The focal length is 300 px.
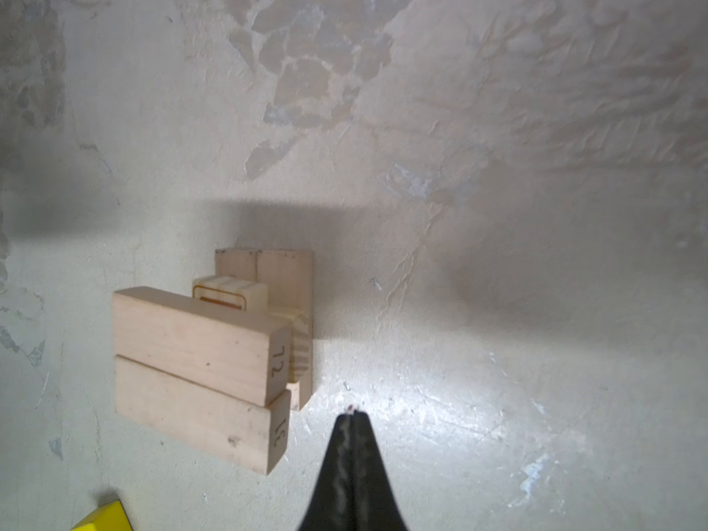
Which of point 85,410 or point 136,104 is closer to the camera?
point 136,104

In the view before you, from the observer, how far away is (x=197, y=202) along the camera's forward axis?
0.175 metres

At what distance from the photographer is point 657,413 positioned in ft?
0.395

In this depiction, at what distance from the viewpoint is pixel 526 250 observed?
0.419ft

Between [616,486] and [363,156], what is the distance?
170 mm

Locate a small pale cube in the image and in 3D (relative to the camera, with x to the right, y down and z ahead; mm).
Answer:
(231, 293), at (-49, 11, 122)

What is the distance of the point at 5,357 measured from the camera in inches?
9.82

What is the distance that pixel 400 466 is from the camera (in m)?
0.155

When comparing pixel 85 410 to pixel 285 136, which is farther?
pixel 85 410

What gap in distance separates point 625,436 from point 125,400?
8.07 inches

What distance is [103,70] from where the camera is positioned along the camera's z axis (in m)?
0.186

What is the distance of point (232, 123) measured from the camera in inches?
6.40

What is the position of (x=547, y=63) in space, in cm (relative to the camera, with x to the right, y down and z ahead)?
(7.6, -7.4, 11.8)

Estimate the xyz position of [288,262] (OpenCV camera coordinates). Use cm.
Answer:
(-3.2, -0.2, 14.6)

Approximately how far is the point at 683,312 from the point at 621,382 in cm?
3.3

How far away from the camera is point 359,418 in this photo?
0.091 meters

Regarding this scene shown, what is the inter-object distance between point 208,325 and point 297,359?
0.140ft
